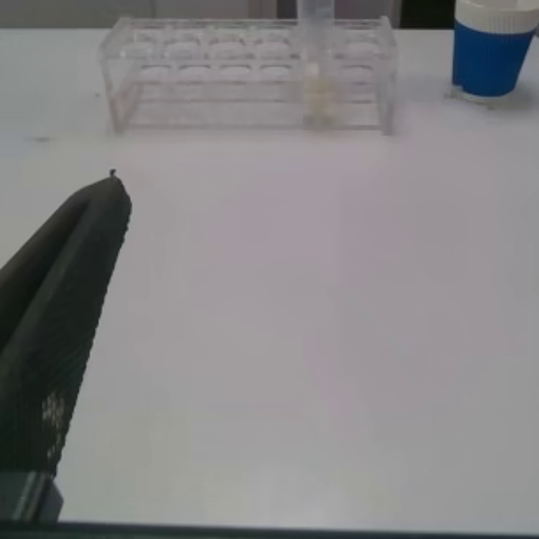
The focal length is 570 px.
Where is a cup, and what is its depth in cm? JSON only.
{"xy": [501, 7], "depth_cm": 47.8}
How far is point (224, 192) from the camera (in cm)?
42.2
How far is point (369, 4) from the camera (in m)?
1.234
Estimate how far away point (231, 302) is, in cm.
33.9
